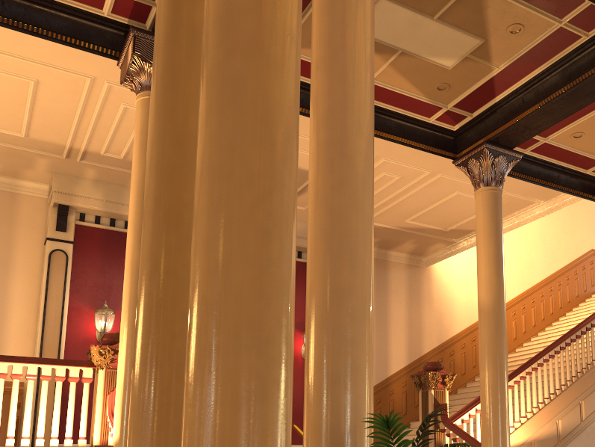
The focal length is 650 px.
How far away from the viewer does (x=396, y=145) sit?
372 inches

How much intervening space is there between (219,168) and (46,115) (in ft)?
24.9

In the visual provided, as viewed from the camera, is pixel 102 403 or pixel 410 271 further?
pixel 410 271

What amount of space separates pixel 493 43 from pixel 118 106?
15.2 feet

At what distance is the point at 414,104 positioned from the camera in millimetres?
8226

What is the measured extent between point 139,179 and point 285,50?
4.24 m

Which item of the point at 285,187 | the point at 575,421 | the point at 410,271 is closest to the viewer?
the point at 285,187

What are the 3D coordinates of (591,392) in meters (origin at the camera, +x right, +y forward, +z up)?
(4.89, 10.01, -2.73)

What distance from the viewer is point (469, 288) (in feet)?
47.5

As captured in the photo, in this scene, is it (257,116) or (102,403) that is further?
(102,403)

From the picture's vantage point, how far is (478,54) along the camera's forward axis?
725 centimetres

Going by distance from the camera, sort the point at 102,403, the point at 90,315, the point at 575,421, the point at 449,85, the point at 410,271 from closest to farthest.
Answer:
the point at 102,403
the point at 449,85
the point at 575,421
the point at 90,315
the point at 410,271

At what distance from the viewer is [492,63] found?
739 centimetres

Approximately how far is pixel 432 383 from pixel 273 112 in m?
6.98

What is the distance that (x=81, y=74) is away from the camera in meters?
8.21

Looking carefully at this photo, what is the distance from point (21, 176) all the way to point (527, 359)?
394 inches

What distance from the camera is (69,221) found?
10843mm

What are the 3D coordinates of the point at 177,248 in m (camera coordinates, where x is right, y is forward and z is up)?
(-0.51, 2.89, -0.11)

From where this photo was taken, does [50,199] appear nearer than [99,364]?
No

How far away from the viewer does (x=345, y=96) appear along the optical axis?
3564mm

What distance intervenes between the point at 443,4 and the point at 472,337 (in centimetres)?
911

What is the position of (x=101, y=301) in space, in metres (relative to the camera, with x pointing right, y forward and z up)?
(-3.10, 10.72, -1.27)

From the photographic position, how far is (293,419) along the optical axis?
11411mm
